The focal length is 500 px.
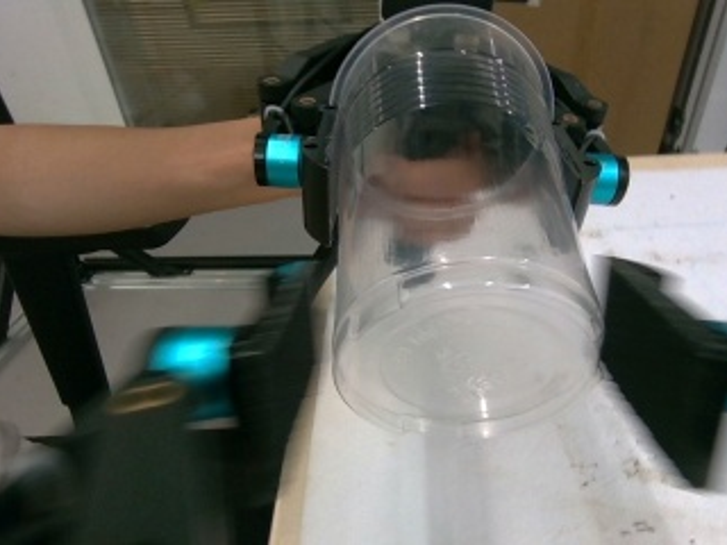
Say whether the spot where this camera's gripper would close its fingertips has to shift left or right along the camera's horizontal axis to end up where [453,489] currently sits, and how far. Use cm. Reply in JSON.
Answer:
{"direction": "right", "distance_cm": 2.7}

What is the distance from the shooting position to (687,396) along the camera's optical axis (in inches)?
2.70

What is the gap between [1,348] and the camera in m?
1.43

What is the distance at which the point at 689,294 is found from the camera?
361 mm

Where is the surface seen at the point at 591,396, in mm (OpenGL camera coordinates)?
(139, -75, -288)

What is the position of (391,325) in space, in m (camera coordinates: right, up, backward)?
(0.005, -0.008, -0.077)

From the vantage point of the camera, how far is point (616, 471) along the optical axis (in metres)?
0.25

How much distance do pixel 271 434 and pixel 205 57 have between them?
8.268ft

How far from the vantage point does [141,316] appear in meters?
1.46

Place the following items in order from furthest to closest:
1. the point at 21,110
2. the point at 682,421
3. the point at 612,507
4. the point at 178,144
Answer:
the point at 21,110 → the point at 178,144 → the point at 612,507 → the point at 682,421

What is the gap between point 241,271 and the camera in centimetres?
160.0

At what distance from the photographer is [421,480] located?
10.05 inches

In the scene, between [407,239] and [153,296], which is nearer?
[407,239]

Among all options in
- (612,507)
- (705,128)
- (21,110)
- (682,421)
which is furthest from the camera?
(21,110)

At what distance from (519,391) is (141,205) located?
1.061 ft

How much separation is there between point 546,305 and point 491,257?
0.01m

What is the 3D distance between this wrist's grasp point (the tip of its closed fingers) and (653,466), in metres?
0.21

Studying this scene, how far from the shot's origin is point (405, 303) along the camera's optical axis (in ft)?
0.24

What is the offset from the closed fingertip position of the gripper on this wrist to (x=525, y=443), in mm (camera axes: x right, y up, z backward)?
(71, -88, -155)

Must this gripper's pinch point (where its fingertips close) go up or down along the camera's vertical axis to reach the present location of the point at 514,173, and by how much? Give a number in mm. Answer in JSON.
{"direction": "up", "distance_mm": 24}

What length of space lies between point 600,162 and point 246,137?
0.24m

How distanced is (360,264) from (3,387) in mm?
1543

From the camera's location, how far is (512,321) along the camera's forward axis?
7.7 centimetres

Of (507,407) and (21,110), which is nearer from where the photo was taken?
(507,407)

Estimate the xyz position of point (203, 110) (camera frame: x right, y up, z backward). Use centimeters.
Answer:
(-76.2, 78.1, -243.9)

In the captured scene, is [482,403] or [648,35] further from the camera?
[648,35]

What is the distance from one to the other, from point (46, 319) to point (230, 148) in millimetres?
314
